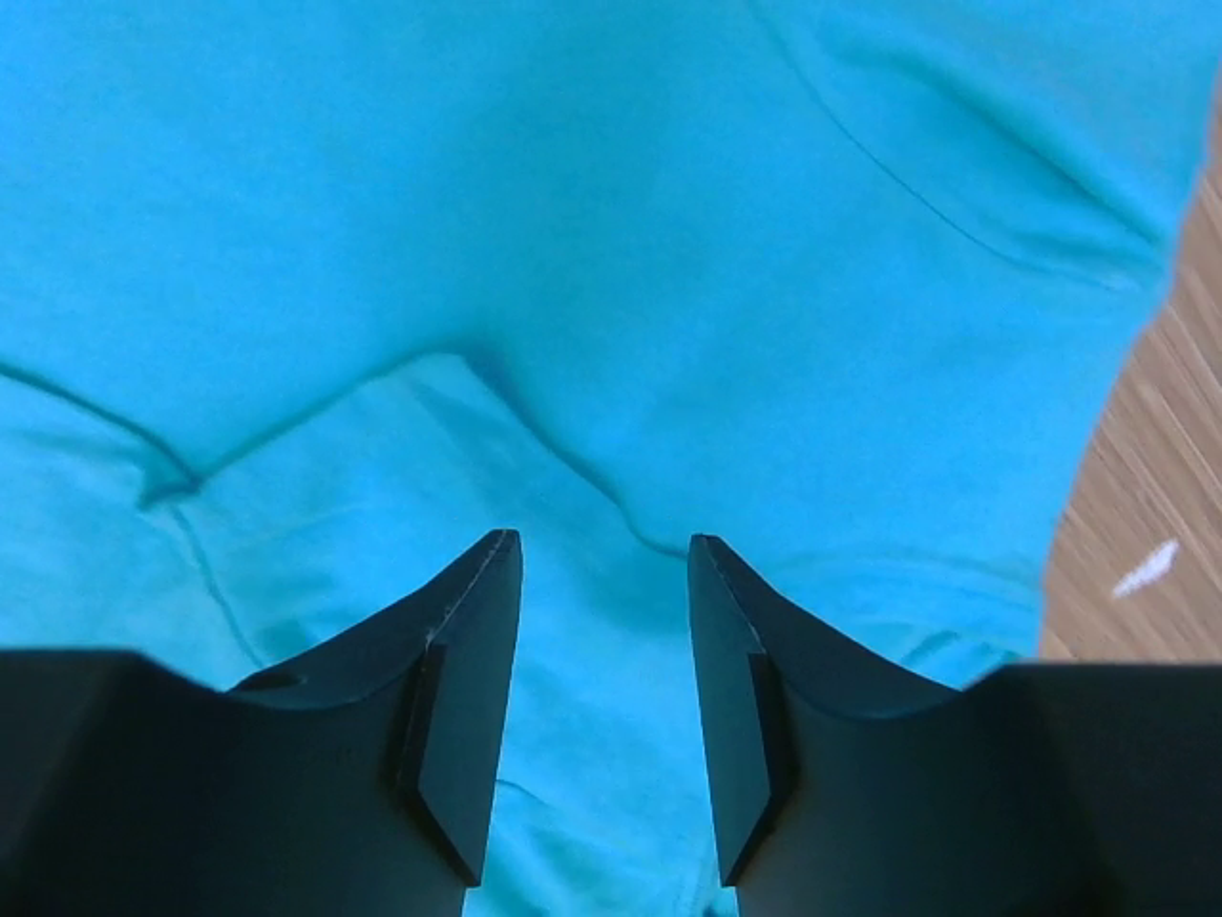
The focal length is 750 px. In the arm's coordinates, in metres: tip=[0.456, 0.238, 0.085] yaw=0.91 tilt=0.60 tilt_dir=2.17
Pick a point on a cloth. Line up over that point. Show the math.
Cloth: pixel (379, 281)
Spot straight below the gripper: (557, 454)
Error right in the picture ~ -0.043 m
Error up in the picture ~ 0.047 m
Picture right, in the arm's axes = (cos(yaw), sin(yaw)) = (cos(0.91), sin(0.91)) = (0.614, 0.790)
Picture up, in the arm's axes = (-sin(yaw), cos(yaw)) = (-0.790, 0.614)
Move = error right * picture right + error up * picture up = -0.043 * (0.614, 0.790) + 0.047 * (-0.790, 0.614) = (-0.064, -0.005) m
Target = tip + move = (0.456, 0.238) + (-0.064, -0.005) = (0.392, 0.233) m
Distance to move = sqrt((-0.064)**2 + (-0.005)**2) = 0.064 m
Already lined up (within 0.02 m)? 0.064 >= 0.02, so no
